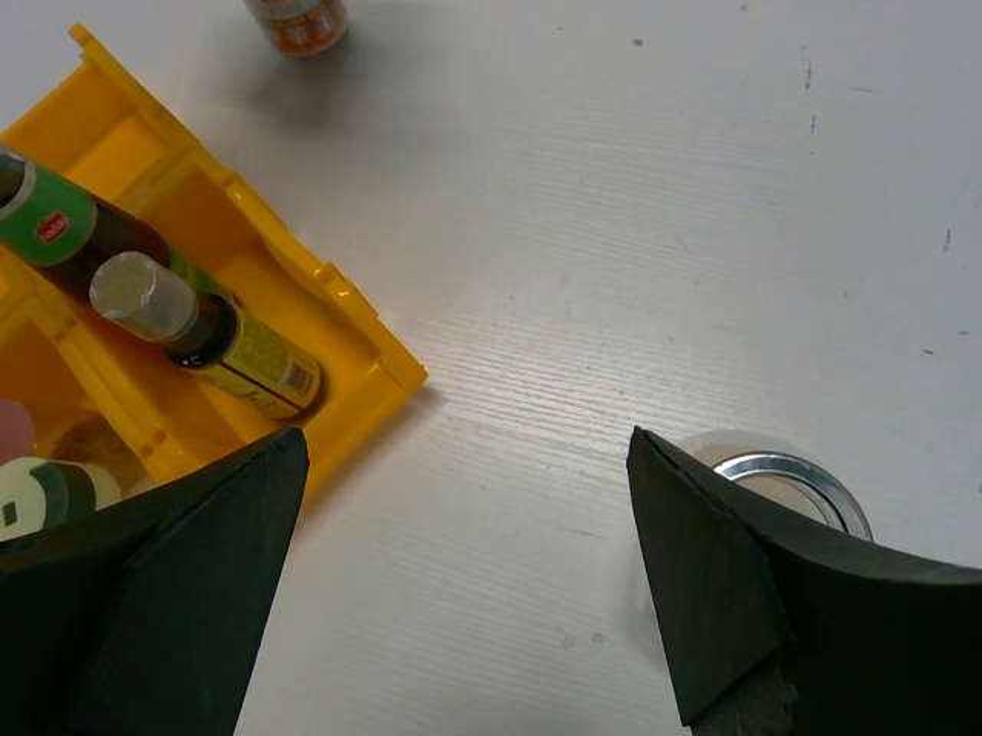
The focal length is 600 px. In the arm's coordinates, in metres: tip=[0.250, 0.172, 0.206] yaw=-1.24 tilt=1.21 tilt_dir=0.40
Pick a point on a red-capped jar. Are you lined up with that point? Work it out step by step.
Red-capped jar: at (301, 26)
Where the gripper would land if lowered vertically: (536, 516)
Offset right in the picture ≈ -0.146 m
Offset up in the picture ≈ 0.309 m
Picture right, in the arm's axes = (cos(yaw), sin(yaw)) = (cos(-1.24), sin(-1.24)) = (0.325, -0.946)
Picture up, in the arm's axes = (-sin(yaw), cos(yaw)) = (0.946, 0.325)
Move = offset right × picture right + offset up × picture up = -0.146 × (0.325, -0.946) + 0.309 × (0.946, 0.325) = (0.245, 0.239) m
Goal = tip + move = (0.250, 0.172) + (0.245, 0.239) = (0.495, 0.411) m
Length of the move = √(0.245² + 0.239²) = 0.342 m
Lined up (within 0.02 m)? 0.342 ≥ 0.02, so no
